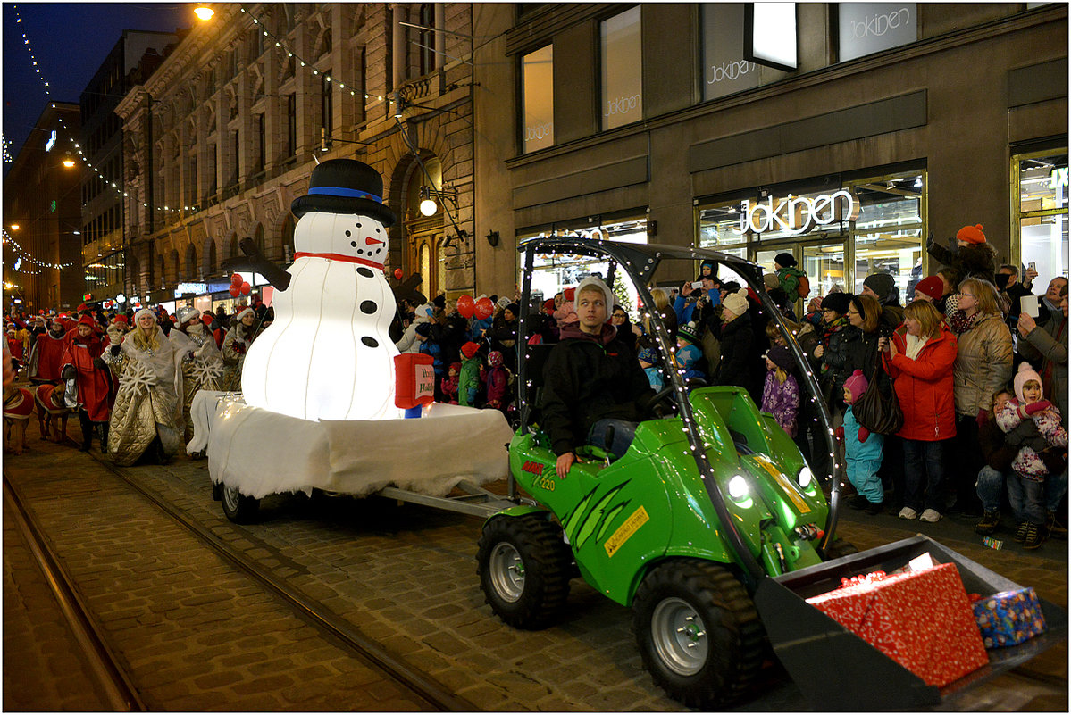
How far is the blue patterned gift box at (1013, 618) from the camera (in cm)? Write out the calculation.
Edges: (978, 628), (1041, 608)
Actual size ≈ 28.3 cm
Size in pixels = √((1041 − 978)² + (628 − 608)²) = 66 px
Focal length ≈ 760 px
Distance = focal length × actual size ÷ size in pixels = 760 × 28.3 ÷ 66 = 325.9 cm
